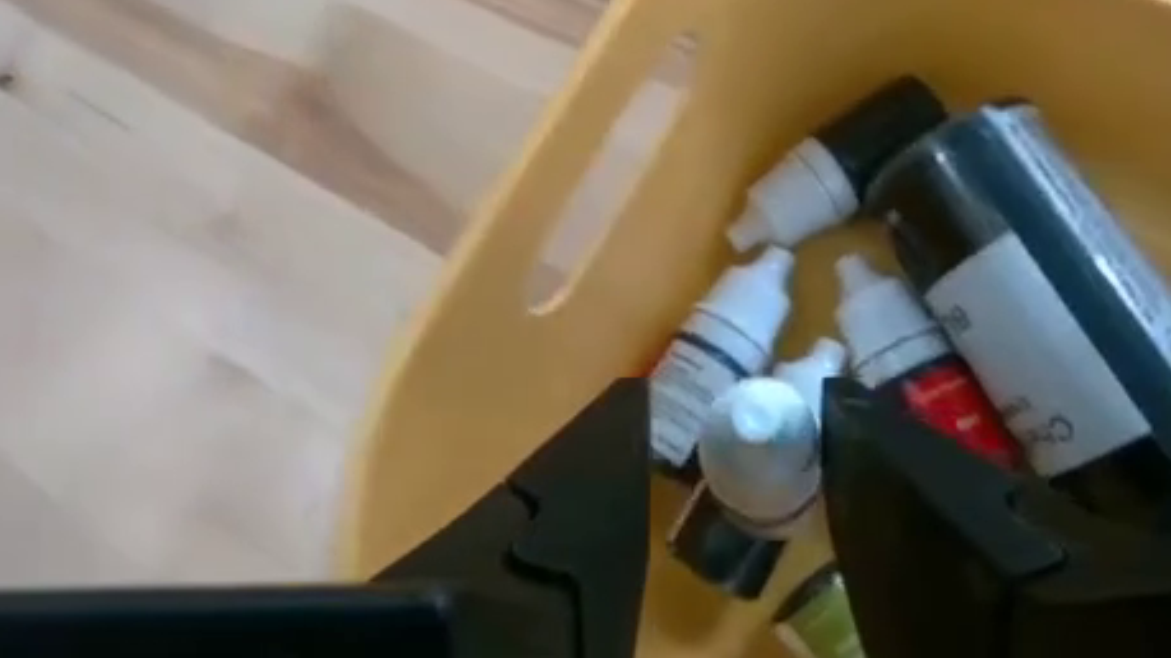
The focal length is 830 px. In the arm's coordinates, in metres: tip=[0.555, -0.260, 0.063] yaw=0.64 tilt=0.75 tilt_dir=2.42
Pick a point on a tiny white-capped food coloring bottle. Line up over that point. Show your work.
Tiny white-capped food coloring bottle: pixel (758, 432)
Where the gripper would land: (743, 408)
Gap right in the image: about 0.002 m
Gap up in the image: about -0.004 m
Image right, in the arm's axes = (cos(yaw), sin(yaw)) = (cos(0.64), sin(0.64)) = (0.802, 0.597)
Image up, in the arm's axes = (-sin(yaw), cos(yaw)) = (-0.597, 0.802)
Move = gap right * image right + gap up * image up = 0.002 * (0.802, 0.597) + (-0.004) * (-0.597, 0.802) = (0.004, -0.002) m
Target = tip + move = (0.555, -0.260) + (0.004, -0.002) = (0.559, -0.262) m
Distance to move = sqrt(0.004^2 + (-0.002)^2) = 0.004 m
Lined up to begin with (within 0.02 m)? 0.004 < 0.02, so yes
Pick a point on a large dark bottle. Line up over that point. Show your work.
Large dark bottle: pixel (1060, 317)
Where the gripper would land: (743, 408)
Gap right in the image: about 0.048 m
Gap up in the image: about 0.018 m
Image right, in the arm's axes = (cos(yaw), sin(yaw)) = (cos(0.64), sin(0.64)) = (0.802, 0.597)
Image up, in the arm's axes = (-sin(yaw), cos(yaw)) = (-0.597, 0.802)
Move = gap right * image right + gap up * image up = 0.048 * (0.802, 0.597) + 0.018 * (-0.597, 0.802) = (0.028, 0.043) m
Target = tip + move = (0.555, -0.260) + (0.028, 0.043) = (0.583, -0.217) m
Distance to move = sqrt(0.028^2 + 0.043^2) = 0.051 m
Lined up to begin with (within 0.02 m)? 0.051 >= 0.02, so no
